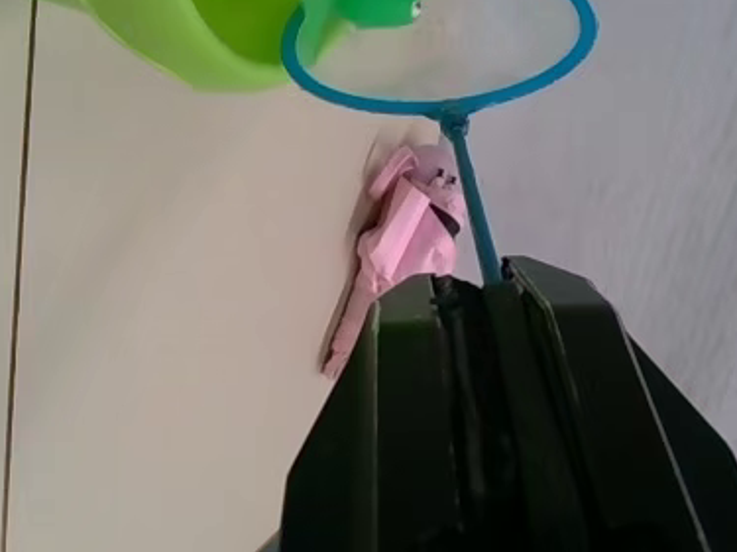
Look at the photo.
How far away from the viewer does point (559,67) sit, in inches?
7.1
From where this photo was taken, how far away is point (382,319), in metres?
0.076
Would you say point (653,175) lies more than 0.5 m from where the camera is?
yes
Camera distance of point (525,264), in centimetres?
8.6
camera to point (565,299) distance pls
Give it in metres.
0.075
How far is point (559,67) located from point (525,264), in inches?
4.3
